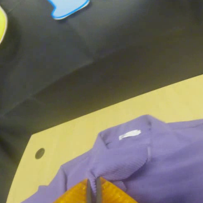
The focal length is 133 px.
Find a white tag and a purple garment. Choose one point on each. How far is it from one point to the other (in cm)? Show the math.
White tag: pixel (130, 134), depth ≈ 33.2 cm
Purple garment: pixel (184, 176), depth ≈ 17.2 cm
Gap in the image plane ≈ 9.3 cm
Depth gap = 33.2 − 17.2 = 16.0 cm
Distance = √(gap in the image plane² + depth gap²) = √(9.3² + 16.0²) = 18.5 cm
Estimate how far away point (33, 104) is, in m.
0.53
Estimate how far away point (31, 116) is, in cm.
58.7
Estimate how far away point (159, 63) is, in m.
0.34
